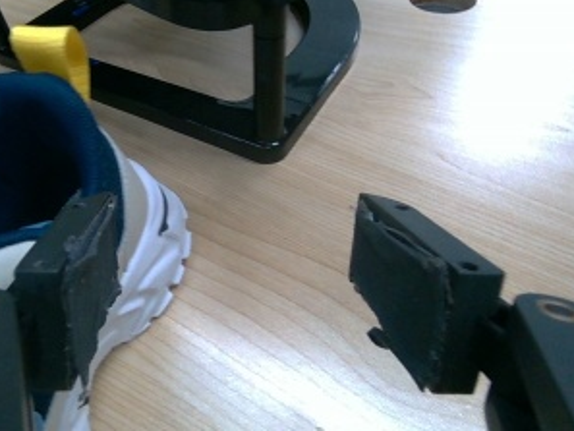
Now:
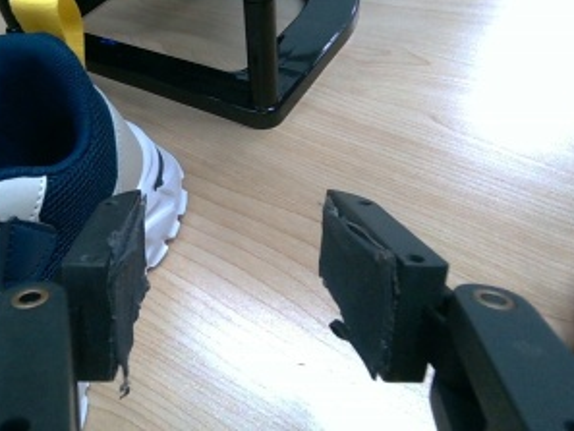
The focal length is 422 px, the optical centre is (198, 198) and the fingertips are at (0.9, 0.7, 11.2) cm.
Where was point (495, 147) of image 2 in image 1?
[504, 189]
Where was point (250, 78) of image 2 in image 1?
[255, 110]
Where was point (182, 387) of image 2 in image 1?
out of view
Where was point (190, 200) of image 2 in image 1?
[193, 240]
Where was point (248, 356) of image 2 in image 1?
[260, 418]
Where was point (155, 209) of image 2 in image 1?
[160, 255]
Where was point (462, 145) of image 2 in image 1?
[471, 186]
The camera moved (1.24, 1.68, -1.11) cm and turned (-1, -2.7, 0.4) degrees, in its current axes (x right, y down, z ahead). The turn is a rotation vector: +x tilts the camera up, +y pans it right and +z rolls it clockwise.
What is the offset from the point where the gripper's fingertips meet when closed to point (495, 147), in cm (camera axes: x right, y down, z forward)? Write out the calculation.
Match in image 1: (504, 189)
Lens distortion: small
Corrected for the turn = (504, 189) rotated by (1, 2.7, -0.4) degrees = (536, 179)
Shift in x = 536 - 495 = 41 px
Pixels from centre = 536 - 198 = 338 px
Depth = (focal length · move right - pixels from centre · move ahead) / shift = (422 · 1.24 - 338 · (-1.11)) / 41 = (523.28 - (-375.18)) / 41 = 898.46 / 41 = 21.9 cm
Right of the camera ≈ 15.6 cm
Down from the camera ≈ -2.7 cm
From the fingertips = (right, down, depth) - fingertips = (15.6, -2.7, 21.9) - (0.9, 0.7, 11.2) = (14.7, -3.4, 10.7) cm
Between the fingers? no
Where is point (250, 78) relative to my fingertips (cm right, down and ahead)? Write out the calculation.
Match in image 1: (255, 110)
Lens distortion: small
Corrected for the turn = (255, 110) rotated by (1, 2.7, -0.4) degrees = (275, 101)
Shift in x = 275 - 250 = 25 px
Pixels from centre = 275 - 198 = 77 px
Depth = (focal length · move right - pixels from centre · move ahead) / shift = (422 · 1.24 - 77 · (-1.11)) / 25 = (523.28 - (-85.47)) / 25 = 608.75 / 25 = 24.4 cm
Right of the camera = (x - centre x) · depth / focal length = (250 - 198) · 24.4 / 422 = 3.0 cm
Down from the camera = (y - centre y) · depth / focal length = (78 - 198) · 24.4 / 422 = -6.9 cm
From the fingertips = (right, down, depth) - fingertips = (3.0, -6.9, 24.4) - (0.9, 0.7, 11.2) = (2.1, -7.6, 13.2) cm
Between the fingers? no
